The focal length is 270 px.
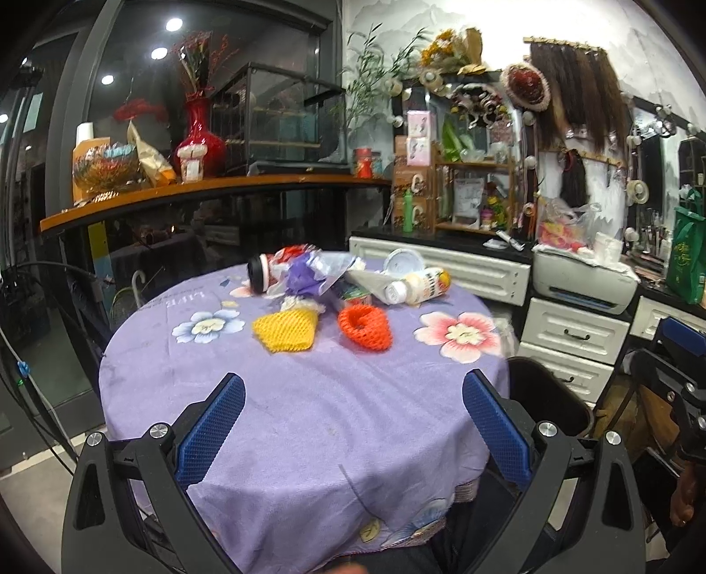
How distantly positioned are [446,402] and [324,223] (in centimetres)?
165.4

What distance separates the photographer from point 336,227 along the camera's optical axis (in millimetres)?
1739

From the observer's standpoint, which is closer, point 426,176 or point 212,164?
point 212,164

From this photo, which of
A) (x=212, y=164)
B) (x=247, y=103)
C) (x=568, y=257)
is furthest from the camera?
(x=212, y=164)

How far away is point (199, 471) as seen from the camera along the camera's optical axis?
63 millimetres

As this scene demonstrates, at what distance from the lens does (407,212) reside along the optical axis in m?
1.172

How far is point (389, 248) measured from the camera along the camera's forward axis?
1119mm

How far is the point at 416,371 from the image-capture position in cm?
32.7

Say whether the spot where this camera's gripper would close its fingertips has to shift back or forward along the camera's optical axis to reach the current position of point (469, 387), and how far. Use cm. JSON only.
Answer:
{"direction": "back", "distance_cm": 2.9}

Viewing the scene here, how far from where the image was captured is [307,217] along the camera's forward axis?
6.035 feet

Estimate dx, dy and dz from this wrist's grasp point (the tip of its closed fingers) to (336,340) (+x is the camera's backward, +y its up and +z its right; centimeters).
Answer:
(-26.9, -3.1, -2.5)

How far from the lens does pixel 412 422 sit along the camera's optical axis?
0.807 ft

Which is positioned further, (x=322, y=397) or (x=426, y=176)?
(x=426, y=176)

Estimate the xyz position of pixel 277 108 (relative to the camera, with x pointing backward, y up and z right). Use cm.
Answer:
(-117.1, 101.8, -41.5)

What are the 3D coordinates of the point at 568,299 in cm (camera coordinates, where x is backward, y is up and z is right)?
(-70.6, -0.9, 72.8)

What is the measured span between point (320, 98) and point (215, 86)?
25.06 inches

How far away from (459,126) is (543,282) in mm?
826

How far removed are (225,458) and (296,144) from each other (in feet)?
4.576

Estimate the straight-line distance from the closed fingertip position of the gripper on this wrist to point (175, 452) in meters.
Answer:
0.091

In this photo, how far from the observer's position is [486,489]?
32.7 centimetres

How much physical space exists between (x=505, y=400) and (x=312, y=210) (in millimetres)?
1864

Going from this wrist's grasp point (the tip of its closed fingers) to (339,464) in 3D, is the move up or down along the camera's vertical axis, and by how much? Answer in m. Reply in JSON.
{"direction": "down", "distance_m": 0.110}

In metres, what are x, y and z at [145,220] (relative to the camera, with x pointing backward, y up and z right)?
(-1.590, 0.596, -1.628)

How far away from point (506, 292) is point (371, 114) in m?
1.267

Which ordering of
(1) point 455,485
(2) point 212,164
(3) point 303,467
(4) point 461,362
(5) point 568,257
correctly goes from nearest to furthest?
(3) point 303,467 < (1) point 455,485 < (4) point 461,362 < (5) point 568,257 < (2) point 212,164

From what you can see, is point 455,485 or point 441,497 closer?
point 441,497

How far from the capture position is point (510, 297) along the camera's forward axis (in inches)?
33.74
